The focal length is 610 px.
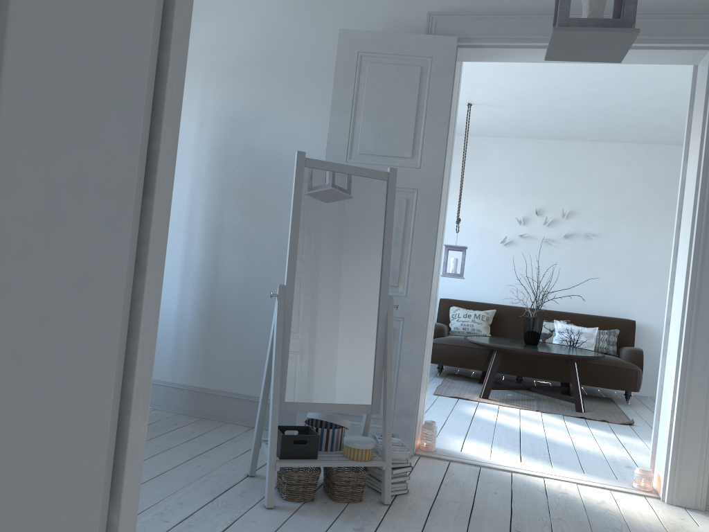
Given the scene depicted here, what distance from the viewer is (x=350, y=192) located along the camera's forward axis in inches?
110

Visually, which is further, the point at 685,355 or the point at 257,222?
the point at 257,222

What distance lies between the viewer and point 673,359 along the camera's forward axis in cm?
320

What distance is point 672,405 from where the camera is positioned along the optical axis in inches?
123

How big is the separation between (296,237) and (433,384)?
3694 mm

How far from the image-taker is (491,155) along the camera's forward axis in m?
7.32

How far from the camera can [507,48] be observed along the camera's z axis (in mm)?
3397

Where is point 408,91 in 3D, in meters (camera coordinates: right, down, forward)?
(0.30, -1.03, 3.41)

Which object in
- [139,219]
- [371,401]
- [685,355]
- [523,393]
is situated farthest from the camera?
[523,393]

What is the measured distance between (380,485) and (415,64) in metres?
2.23

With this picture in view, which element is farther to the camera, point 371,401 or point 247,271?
point 247,271

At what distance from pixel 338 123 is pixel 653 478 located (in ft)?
8.64

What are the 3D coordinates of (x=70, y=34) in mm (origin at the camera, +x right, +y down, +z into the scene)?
(-290, -247, 625)

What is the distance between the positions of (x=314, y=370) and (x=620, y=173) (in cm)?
555

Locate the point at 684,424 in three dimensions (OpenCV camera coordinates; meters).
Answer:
(1.65, 0.74, 3.08)

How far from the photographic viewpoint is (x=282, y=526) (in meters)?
2.32

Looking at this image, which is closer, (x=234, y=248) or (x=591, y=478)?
(x=591, y=478)

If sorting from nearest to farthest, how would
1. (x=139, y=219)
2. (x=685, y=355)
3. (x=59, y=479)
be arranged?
(x=59, y=479), (x=139, y=219), (x=685, y=355)

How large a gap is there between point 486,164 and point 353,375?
16.9 feet

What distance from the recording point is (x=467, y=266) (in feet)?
24.1

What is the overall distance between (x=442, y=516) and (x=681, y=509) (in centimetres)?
133

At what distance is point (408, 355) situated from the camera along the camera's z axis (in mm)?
3397

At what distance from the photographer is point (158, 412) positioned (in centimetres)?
380
